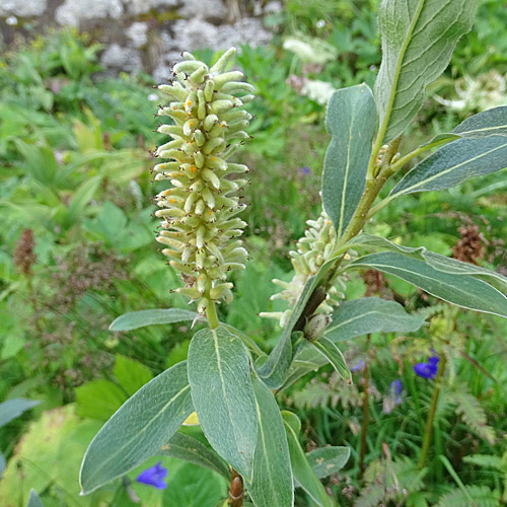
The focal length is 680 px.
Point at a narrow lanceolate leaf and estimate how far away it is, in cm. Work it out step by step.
Pixel: (347, 152)
Endpoints: (337, 237), (357, 85)
Span in pixels = sqrt((357 - 337)**2 + (237 - 85)**2) = 153 px
Actual span ~ 3.7 cm
Distance from the camera = focal length * actual span / span in pixels = 680 * 3.7 / 153 = 16.4 cm
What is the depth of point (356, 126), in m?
0.164
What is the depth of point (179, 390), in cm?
16.3
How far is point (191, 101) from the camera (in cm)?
14.6
